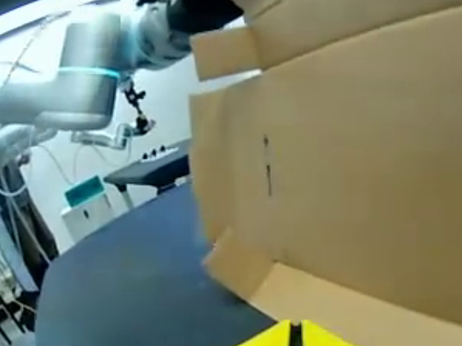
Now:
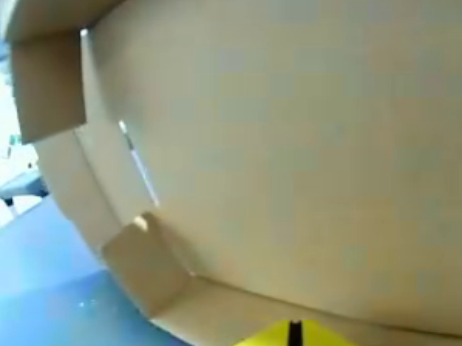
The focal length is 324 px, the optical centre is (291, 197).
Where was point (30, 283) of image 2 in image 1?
[156, 264]
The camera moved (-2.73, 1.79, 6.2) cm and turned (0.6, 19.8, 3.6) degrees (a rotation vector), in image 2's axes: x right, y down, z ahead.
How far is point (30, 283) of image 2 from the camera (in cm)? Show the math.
Match in image 1: (156, 264)
Lens distortion: too large to triangulate
Estimated depth: about 20.8 cm
